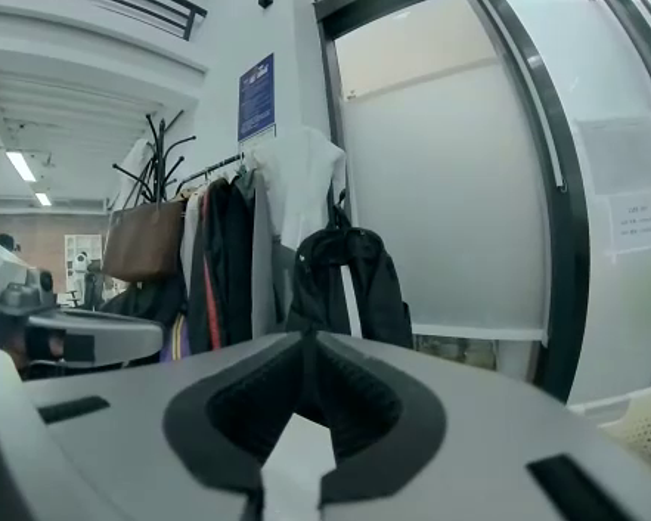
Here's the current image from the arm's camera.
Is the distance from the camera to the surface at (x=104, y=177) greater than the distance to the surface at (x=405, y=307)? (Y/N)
Y
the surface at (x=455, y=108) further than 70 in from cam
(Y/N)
N
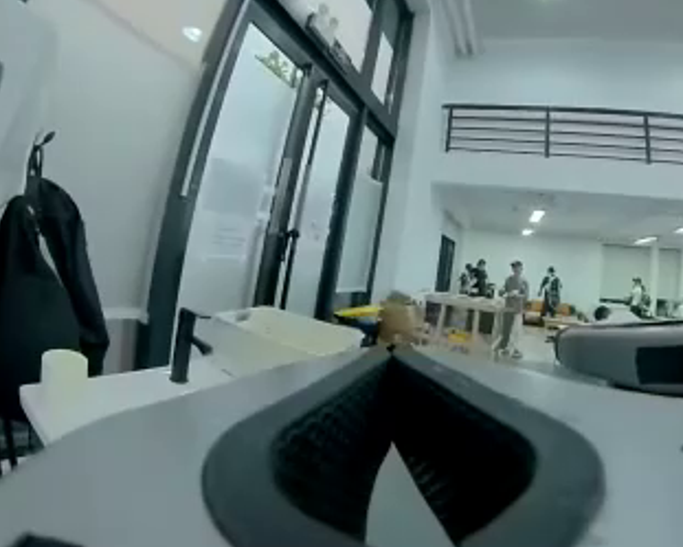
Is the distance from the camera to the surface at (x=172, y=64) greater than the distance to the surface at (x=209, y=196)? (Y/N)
N
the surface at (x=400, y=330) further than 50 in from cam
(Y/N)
Y
